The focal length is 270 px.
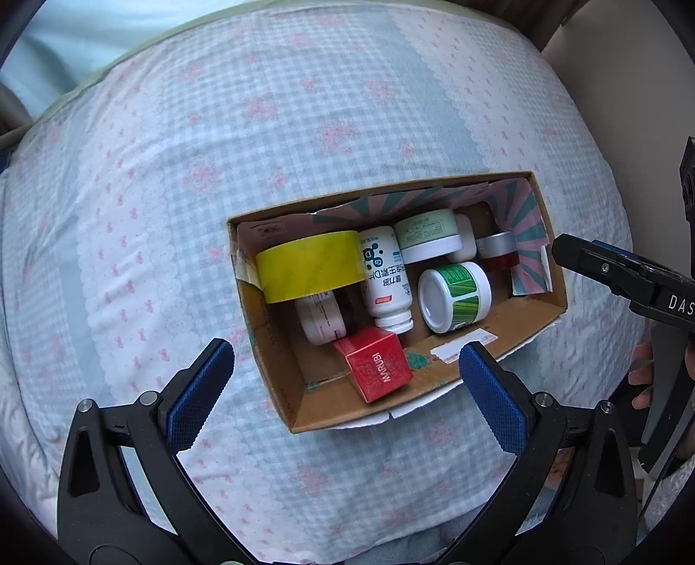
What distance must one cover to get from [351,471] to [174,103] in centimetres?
54.7

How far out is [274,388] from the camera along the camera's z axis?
174 mm

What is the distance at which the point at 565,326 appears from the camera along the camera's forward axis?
1.068 ft

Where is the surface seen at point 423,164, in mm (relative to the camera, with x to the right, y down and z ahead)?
(94, -128, 310)

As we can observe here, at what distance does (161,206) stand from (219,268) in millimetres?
114

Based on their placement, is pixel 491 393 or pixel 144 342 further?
pixel 144 342

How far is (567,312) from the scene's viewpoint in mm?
330

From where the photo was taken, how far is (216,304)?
26.0cm

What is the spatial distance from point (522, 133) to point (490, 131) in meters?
0.084

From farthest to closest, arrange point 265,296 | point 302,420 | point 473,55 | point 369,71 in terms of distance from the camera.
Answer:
point 473,55
point 369,71
point 265,296
point 302,420

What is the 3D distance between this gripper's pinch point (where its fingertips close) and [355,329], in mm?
112

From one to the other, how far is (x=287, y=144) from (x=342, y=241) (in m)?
0.164

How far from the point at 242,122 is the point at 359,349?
0.968 ft

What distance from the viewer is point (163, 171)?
0.262m

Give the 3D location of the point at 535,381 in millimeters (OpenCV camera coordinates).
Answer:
(285, 175, 305)

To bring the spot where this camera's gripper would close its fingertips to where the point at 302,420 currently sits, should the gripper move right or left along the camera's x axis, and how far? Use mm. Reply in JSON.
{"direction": "left", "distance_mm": 35}

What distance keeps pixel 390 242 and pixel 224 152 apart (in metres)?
0.222

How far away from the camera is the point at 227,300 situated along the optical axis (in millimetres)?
263

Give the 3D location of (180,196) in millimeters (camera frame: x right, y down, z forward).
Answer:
(-198, -83, 264)

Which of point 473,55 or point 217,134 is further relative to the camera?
point 473,55

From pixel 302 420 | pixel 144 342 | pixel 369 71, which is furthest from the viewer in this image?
pixel 369 71

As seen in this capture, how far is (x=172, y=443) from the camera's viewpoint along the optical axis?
5.4 cm

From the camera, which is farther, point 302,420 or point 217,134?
point 217,134

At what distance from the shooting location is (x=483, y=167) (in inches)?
12.84

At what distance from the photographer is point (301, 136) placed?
29.1 centimetres

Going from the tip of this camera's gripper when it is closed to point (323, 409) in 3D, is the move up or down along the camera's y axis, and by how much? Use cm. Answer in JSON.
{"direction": "down", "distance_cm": 8.2}

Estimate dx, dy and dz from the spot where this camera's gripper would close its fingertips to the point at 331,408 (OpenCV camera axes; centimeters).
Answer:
(-1.4, 8.1, 6.6)
